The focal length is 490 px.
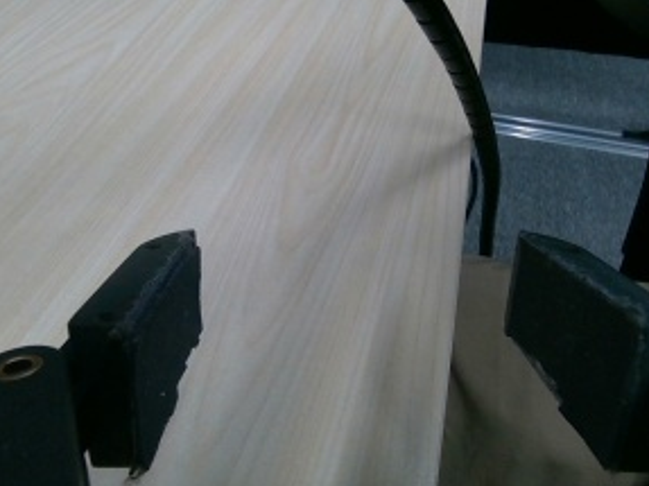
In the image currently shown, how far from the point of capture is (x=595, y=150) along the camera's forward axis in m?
1.18

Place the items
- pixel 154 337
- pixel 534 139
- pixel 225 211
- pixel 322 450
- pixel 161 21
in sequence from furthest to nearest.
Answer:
pixel 534 139
pixel 161 21
pixel 225 211
pixel 322 450
pixel 154 337

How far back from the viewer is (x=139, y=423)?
0.07 m

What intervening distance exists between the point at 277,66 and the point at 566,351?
0.841 feet

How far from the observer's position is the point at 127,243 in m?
0.20

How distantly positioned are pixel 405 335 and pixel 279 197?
86mm

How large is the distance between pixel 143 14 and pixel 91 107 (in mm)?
116

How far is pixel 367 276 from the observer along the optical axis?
7.62 inches

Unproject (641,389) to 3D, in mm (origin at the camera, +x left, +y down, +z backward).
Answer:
(-47, 22, -73)

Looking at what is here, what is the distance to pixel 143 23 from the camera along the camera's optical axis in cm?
33.6

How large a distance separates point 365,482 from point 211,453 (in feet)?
0.15

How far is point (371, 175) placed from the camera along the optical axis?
233 millimetres

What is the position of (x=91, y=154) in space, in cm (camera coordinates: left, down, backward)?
(11.7, -4.4, -24.2)

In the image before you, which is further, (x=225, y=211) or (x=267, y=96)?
(x=267, y=96)

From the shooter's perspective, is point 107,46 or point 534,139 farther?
point 534,139

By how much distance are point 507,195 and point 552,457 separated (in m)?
0.92

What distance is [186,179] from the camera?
231 millimetres

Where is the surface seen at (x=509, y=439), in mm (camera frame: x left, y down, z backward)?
(-88, 93, -236)

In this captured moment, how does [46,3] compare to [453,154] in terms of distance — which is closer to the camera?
[453,154]

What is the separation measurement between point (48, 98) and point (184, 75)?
78mm

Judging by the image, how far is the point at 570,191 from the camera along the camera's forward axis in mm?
1088

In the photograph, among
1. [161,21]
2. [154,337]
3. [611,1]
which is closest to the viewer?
[154,337]

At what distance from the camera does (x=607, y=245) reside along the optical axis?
990mm
